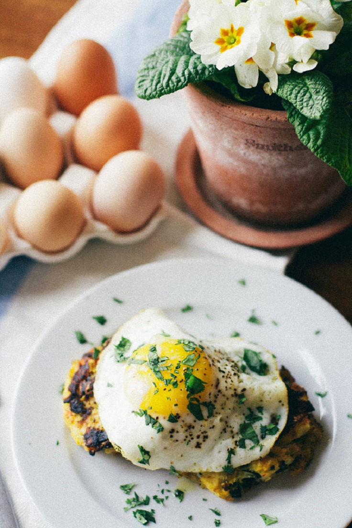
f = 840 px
> Next: overall length of the bubble and squeak cake. (Unit: millimetres)
139 mm
> Edge to edge, how wide is the egg yolk, in millimetres?
41 mm
> For a two-finger grasp, how wide is the brown egg at column 127, row 191, in millimetres?
44 mm
